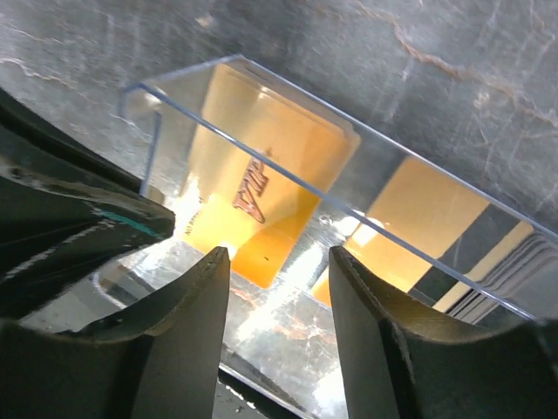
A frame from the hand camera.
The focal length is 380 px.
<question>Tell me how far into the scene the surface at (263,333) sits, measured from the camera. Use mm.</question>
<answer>228</answer>
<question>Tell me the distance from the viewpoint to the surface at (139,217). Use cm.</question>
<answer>14.5</answer>
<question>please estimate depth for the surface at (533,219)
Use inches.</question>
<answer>5.5</answer>
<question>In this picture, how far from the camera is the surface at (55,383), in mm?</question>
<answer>41</answer>
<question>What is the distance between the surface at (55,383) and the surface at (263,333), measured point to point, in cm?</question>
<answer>19.6</answer>
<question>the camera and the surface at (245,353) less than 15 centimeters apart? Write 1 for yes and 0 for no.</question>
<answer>0</answer>
